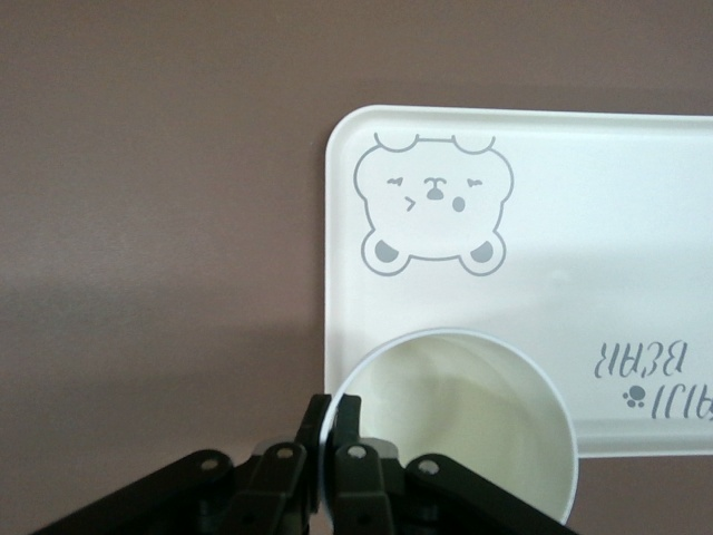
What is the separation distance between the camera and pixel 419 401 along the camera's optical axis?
0.208m

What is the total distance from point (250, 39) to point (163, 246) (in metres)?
0.141

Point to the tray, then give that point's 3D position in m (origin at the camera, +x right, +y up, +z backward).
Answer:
(557, 202), at (0.130, 0.046, -0.282)

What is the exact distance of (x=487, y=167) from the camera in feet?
0.914

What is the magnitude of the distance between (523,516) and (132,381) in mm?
251

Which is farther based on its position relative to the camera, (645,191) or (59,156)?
(645,191)

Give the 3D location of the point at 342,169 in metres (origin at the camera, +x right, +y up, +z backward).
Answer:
(-0.011, 0.064, -0.271)

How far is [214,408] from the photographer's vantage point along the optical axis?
27.2 cm

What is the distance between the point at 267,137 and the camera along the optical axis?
27.1 centimetres

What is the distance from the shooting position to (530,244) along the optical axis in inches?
11.10

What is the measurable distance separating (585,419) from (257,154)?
0.906 ft

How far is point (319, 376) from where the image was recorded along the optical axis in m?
0.276

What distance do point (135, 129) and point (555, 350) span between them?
0.303 meters

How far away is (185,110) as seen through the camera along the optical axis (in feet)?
0.877

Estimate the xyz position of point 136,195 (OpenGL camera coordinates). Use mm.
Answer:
(-139, 48, -266)

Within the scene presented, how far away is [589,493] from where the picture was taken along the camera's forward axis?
290 mm

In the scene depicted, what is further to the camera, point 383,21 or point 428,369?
point 383,21
